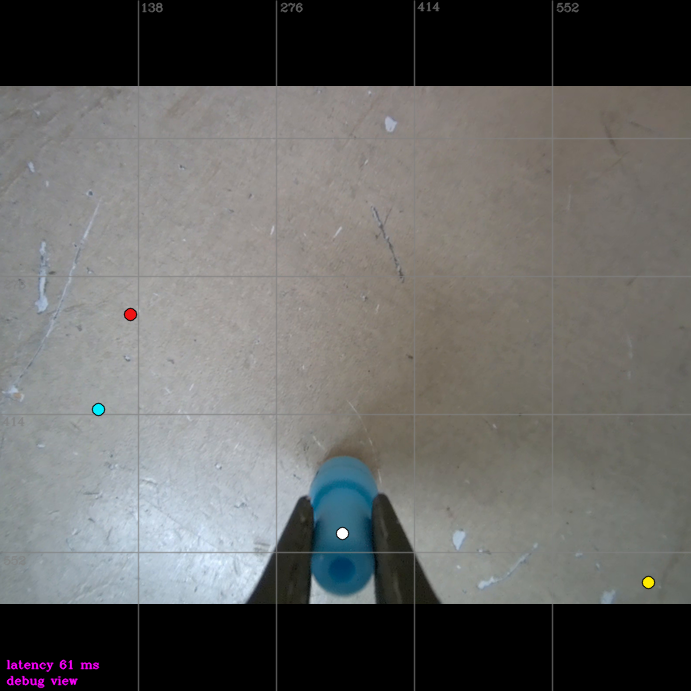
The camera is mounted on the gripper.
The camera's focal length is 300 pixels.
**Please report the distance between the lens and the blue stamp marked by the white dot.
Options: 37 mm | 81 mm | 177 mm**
81 mm

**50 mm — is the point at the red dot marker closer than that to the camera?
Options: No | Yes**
No

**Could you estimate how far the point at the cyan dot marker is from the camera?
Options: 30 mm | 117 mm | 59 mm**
117 mm

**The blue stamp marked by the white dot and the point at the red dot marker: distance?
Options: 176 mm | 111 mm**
111 mm

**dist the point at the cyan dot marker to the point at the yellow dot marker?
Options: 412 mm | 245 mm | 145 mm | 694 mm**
245 mm

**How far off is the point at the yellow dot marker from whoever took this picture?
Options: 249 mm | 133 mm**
133 mm

